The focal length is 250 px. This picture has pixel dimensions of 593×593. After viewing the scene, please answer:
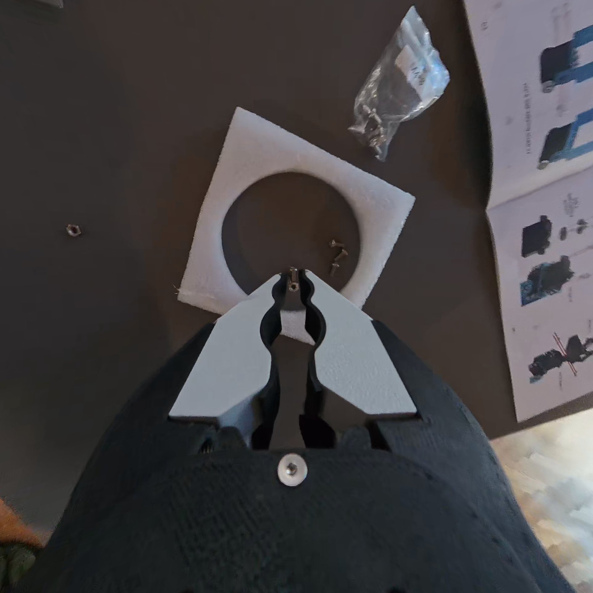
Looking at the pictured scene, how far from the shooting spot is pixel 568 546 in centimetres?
225.7

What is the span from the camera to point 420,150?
6.33 inches

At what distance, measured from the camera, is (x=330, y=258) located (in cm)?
17.5

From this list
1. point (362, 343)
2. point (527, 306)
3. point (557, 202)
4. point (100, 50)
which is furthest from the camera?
point (527, 306)

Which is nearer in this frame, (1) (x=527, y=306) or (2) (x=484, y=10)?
(2) (x=484, y=10)

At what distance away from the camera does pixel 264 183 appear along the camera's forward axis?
15.6 cm

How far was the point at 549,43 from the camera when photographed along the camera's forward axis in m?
0.143

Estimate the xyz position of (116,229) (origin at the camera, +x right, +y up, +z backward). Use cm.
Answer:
(-11.1, 4.1, -15.4)

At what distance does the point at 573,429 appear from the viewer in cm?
180.6

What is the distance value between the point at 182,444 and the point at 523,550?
68 millimetres

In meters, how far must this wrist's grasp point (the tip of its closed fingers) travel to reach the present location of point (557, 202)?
0.199

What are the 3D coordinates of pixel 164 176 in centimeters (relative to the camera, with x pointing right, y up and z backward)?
(-7.9, 7.2, -14.8)

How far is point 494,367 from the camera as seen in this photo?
0.220m

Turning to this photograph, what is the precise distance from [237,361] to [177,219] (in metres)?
0.117

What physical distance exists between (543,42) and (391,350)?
206 millimetres

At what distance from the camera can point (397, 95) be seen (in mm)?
134

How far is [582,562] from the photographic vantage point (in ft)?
7.761

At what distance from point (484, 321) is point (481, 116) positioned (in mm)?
148

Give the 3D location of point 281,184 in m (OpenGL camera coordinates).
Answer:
(-0.009, 0.071, -0.157)

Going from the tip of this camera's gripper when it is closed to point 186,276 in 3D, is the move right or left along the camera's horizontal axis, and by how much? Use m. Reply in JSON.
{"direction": "left", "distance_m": 0.067}

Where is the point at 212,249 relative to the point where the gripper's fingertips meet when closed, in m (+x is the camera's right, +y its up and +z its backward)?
(-0.050, 0.016, 0.001)

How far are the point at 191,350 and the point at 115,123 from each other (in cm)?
14.3

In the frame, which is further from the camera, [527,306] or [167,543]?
[527,306]

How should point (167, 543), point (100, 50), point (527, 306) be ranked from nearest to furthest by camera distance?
point (167, 543), point (100, 50), point (527, 306)

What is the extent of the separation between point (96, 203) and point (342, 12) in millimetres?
176

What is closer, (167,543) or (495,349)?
(167,543)

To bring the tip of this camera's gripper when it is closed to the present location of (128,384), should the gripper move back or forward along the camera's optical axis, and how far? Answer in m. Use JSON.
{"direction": "forward", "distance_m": 0.031}
